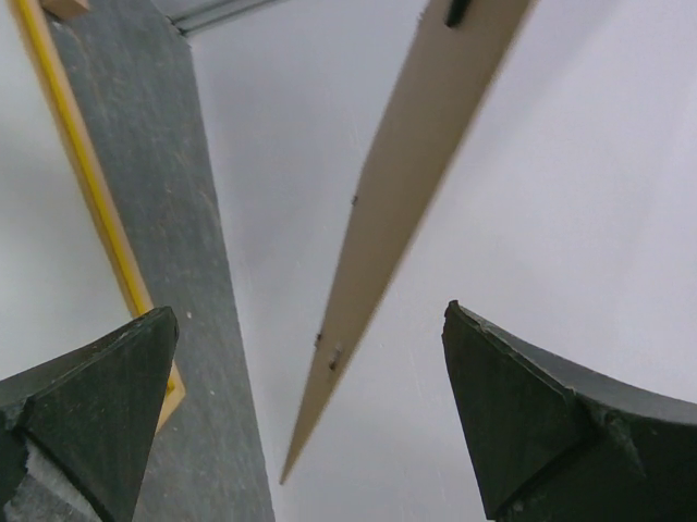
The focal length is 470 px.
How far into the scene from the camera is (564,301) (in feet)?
2.173

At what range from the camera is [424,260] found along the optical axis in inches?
27.44

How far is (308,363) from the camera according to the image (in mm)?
699

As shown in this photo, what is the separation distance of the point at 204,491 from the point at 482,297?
43.7cm

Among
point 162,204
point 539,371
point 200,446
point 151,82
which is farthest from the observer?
point 151,82

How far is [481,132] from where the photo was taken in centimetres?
71.0

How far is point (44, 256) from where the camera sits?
0.333 metres

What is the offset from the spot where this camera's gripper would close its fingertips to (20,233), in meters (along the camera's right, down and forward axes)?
(-0.220, -0.037, 0.166)

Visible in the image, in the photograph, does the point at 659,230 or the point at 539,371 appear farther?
the point at 659,230

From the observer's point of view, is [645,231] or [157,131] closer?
[157,131]

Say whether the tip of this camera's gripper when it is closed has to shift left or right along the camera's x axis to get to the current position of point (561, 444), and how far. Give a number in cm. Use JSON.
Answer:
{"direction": "right", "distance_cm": 4.9}

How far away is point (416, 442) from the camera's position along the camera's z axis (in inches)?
26.12

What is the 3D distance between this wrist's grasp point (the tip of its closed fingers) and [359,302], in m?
0.060

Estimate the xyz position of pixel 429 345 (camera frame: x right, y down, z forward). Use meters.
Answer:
(0.114, 0.120, 0.680)

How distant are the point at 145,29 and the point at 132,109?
16.3 centimetres

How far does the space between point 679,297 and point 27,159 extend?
74.8cm

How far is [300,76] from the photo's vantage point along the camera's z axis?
0.762 m

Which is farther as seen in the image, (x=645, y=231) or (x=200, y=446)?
(x=645, y=231)

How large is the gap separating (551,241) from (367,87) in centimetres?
35.9

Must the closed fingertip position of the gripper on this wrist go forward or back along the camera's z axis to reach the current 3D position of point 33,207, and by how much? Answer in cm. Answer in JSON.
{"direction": "forward", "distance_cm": 18.4}

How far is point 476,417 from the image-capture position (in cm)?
12.1

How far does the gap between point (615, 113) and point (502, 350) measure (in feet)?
2.324

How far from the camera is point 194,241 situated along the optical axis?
608 mm

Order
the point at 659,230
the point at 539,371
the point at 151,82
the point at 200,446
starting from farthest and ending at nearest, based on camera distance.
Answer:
the point at 659,230
the point at 151,82
the point at 200,446
the point at 539,371

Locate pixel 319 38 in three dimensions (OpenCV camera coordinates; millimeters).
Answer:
(-48, -364, 767)

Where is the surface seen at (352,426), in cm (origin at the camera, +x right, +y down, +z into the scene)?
(0.4, 23.9, 67.7)

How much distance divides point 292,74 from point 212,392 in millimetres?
514
